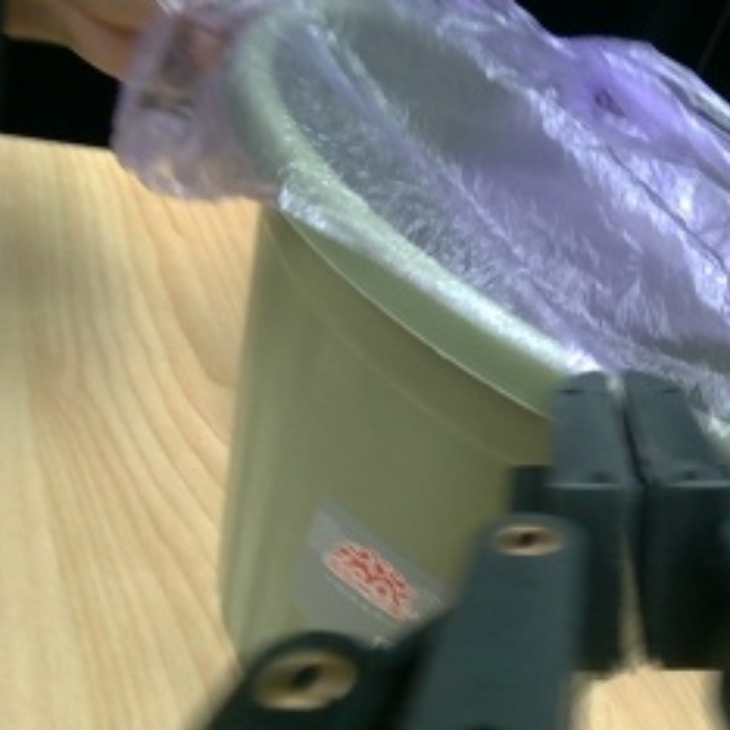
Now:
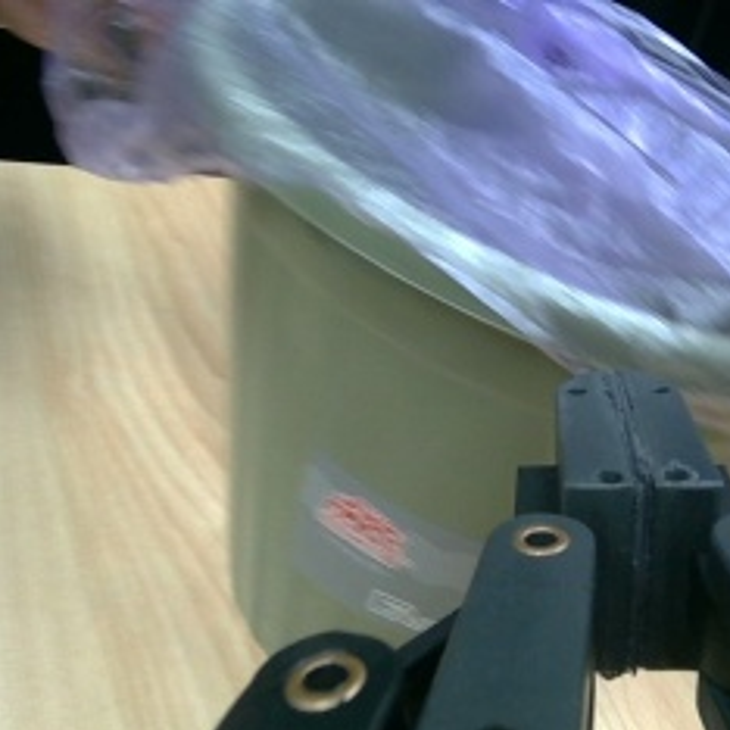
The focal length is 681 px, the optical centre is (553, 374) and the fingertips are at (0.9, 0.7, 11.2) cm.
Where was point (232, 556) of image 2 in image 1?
[223, 578]
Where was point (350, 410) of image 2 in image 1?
[372, 466]
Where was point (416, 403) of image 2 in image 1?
[442, 468]
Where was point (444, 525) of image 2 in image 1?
[449, 580]
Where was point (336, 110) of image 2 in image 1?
[385, 159]
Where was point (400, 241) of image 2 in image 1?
[430, 305]
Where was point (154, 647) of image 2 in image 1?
[136, 671]
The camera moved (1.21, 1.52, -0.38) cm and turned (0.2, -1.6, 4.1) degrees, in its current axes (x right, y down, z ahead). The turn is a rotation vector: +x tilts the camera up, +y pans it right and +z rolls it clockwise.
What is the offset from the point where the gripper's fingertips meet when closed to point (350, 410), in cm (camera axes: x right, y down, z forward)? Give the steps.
Same point in image 1: (372, 466)
Lens distortion: small
Without the rotation = (372, 466) rotated by (-0.2, 1.6, -4.1) degrees = (399, 480)
Disparity in y = 480 - 410 = 70 px
Pixels from centre = 480 - 374 = 106 px
Depth = (focal length · move down - pixels from centre · move ahead) / disparity = (681 · 1.52 - 106 · (-0.38)) / 70 = (1035.12 - (-40.28)) / 70 = 1075.4 / 70 = 15.4 cm
Right of the camera = (x - centre x) · depth / focal length = (350 - 553) · 15.4 / 681 = -4.6 cm
Down from the camera = (y - centre y) · depth / focal length = (410 - 374) · 15.4 / 681 = 0.8 cm
From the fingertips = (right, down, depth) - fingertips = (-4.6, 0.8, 15.4) - (0.9, 0.7, 11.2) = (-5.5, 0.1, 4.2) cm
Between the fingers? no
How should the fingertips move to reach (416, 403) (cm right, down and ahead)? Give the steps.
Same point in image 1: (442, 468)
Lens distortion: small
Without the rotation = (442, 468) rotated by (-0.2, 1.6, -4.1) degrees = (468, 477)
Disparity in y = 477 - 403 = 74 px
Pixels from centre = 477 - 374 = 103 px
Depth = (focal length · move down - pixels from centre · move ahead) / disparity = (681 · 1.52 - 103 · (-0.38)) / 74 = (1035.12 - (-39.14)) / 74 = 1074.26 / 74 = 14.5 cm
Right of the camera = (x - centre x) · depth / focal length = (416 - 553) · 14.5 / 681 = -2.9 cm
Down from the camera = (y - centre y) · depth / focal length = (403 - 374) · 14.5 / 681 = 0.6 cm
From the fingertips = (right, down, depth) - fingertips = (-2.9, 0.6, 14.5) - (0.9, 0.7, 11.2) = (-3.8, -0.1, 3.3) cm
Between the fingers? no
